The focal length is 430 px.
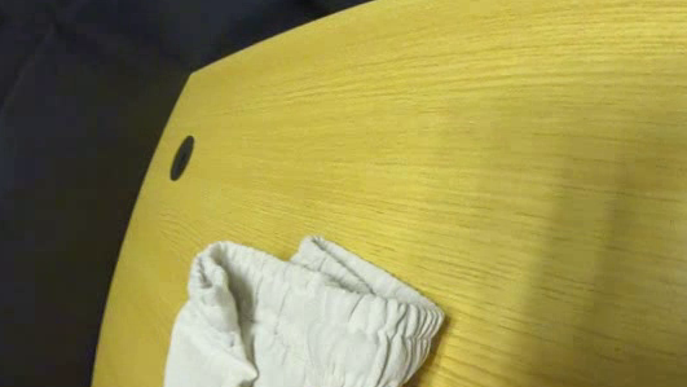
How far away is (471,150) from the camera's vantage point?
149 millimetres

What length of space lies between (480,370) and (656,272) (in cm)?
6.4

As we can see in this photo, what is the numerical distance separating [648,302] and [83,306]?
0.569m

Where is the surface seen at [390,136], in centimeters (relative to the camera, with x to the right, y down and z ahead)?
(2.1, -3.0, 18.7)

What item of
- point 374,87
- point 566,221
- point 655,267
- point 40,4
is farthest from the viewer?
point 40,4

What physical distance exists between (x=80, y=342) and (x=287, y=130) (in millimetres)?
447

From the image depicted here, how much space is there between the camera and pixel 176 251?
330mm

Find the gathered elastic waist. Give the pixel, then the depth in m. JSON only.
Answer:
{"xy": [346, 307], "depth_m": 0.133}

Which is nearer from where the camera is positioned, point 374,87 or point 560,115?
point 560,115

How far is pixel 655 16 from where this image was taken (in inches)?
4.21

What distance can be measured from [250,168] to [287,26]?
37.9 centimetres

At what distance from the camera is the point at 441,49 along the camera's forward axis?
7.20 inches

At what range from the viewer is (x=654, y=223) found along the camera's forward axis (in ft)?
0.300

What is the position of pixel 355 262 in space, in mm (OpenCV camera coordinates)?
(5, 31, 162)

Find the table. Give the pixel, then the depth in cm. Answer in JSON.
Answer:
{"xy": [617, 197], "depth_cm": 10.2}

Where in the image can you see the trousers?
[281, 352]

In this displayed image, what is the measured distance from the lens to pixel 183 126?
1.506 feet

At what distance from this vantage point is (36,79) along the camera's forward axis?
36.9 cm

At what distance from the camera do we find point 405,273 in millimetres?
150
